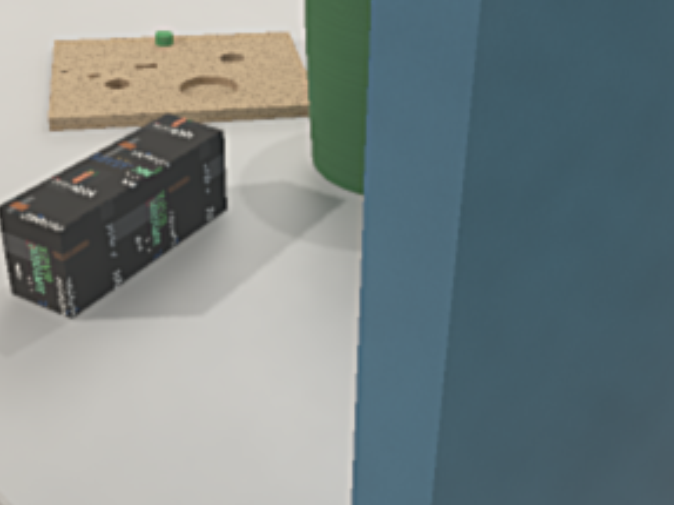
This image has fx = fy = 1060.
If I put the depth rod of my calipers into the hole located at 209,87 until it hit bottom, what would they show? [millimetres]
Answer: 7 millimetres
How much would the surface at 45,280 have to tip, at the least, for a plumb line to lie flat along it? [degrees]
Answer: 0 deg
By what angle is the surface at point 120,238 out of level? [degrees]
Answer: 90 deg
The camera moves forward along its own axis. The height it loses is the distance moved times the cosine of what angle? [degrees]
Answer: 58 deg
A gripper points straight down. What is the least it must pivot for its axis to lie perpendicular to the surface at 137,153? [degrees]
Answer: 0 deg
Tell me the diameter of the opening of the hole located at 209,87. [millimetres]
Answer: 41 millimetres
